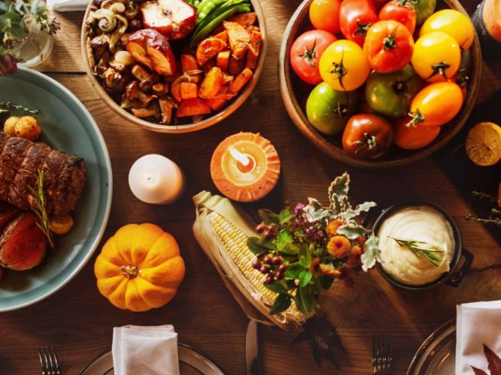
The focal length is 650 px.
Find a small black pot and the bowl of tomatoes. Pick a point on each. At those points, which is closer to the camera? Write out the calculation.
Small black pot: at (453, 260), depth ≈ 80.0 cm
Bowl of tomatoes: at (379, 64), depth ≈ 69.7 cm
Depths: 69.7 < 80.0
Closer: bowl of tomatoes
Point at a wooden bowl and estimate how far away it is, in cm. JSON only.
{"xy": [334, 144], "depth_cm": 78.5}
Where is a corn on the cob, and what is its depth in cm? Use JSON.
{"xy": [236, 257], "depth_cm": 78.9}
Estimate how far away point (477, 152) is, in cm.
81.9
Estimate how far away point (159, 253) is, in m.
0.798
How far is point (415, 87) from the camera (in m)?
0.742
